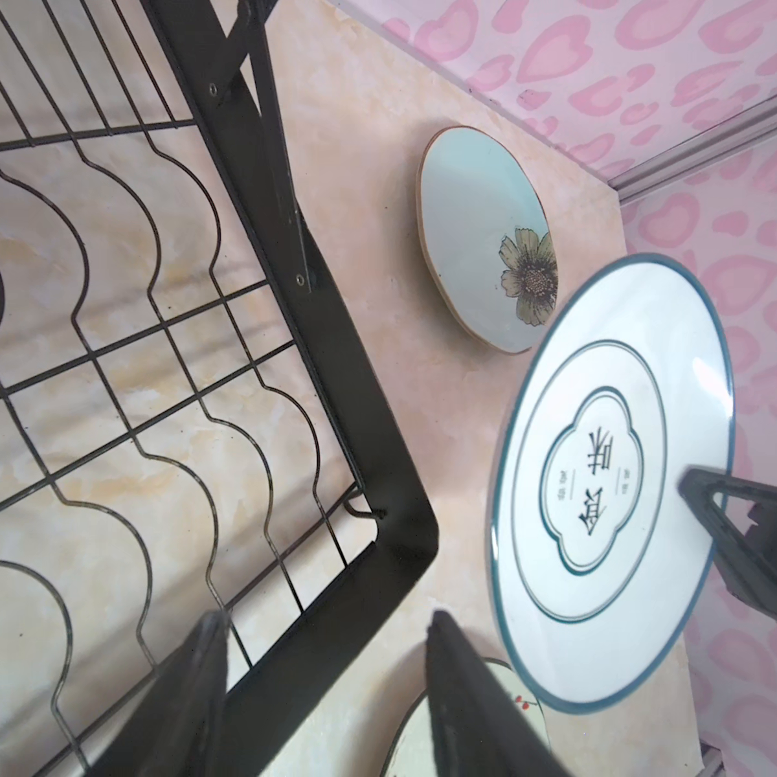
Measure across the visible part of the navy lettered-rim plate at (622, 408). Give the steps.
Physical span ~ 19.7 cm
Edges: (558, 709), (660, 255)
Span in the image = sqrt((660 - 558)**2 + (709 - 255)**2) = 465 px
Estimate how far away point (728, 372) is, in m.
0.241
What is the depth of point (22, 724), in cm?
17.7
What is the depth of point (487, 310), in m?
0.404
